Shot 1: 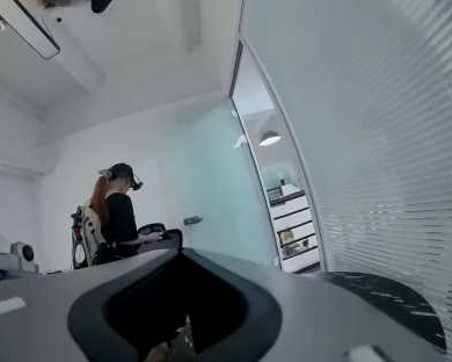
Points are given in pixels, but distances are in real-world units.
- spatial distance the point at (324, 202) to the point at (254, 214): 3 ft
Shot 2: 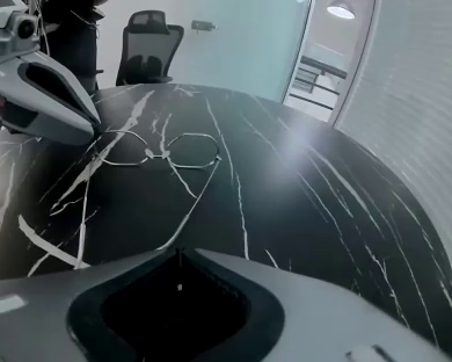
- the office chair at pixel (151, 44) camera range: 3 ft
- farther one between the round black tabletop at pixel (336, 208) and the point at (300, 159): the point at (300, 159)
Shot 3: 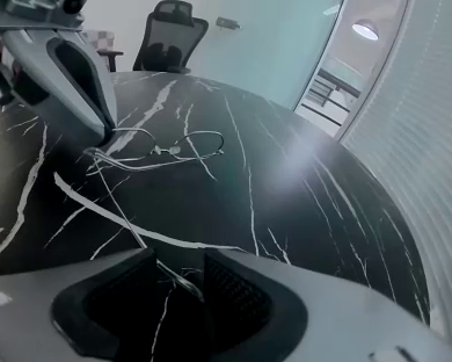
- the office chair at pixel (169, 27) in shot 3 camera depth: 3 ft
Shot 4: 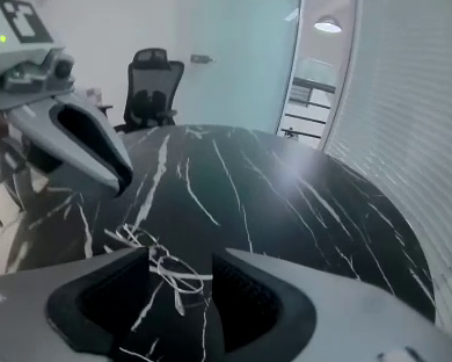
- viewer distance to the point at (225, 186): 1 ft
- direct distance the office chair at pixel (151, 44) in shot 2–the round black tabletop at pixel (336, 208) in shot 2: 5 ft
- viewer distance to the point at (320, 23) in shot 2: 5 ft
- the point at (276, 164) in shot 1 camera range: 9 ft
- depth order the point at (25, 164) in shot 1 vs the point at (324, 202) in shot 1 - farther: the point at (25, 164) in shot 1
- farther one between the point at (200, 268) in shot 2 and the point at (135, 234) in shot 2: the point at (135, 234) in shot 2
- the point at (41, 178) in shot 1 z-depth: 6 ft
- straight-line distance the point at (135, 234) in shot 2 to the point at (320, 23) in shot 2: 8 ft
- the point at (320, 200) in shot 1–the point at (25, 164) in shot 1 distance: 11 ft
